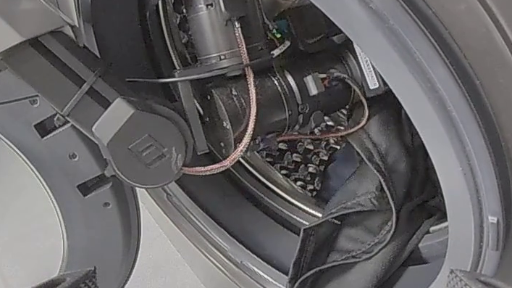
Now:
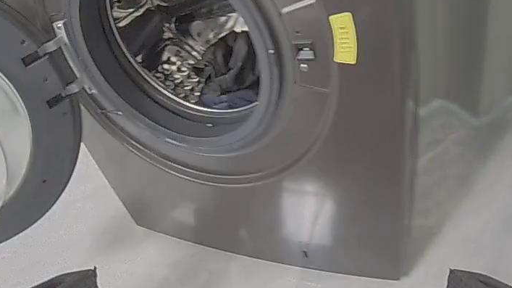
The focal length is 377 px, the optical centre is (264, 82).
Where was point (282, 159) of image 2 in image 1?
out of view
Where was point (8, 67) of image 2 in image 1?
[19, 134]
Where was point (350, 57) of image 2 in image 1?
out of view
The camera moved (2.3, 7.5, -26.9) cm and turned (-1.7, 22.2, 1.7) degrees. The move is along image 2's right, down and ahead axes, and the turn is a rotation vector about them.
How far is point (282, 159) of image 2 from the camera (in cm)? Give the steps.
Same point in image 1: out of view, so can't triangulate
Estimated depth ≈ 50.6 cm
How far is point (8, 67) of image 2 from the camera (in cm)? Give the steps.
Same point in image 1: (19, 134)
Lens distortion: too large to triangulate
Estimated depth ≈ 48.9 cm
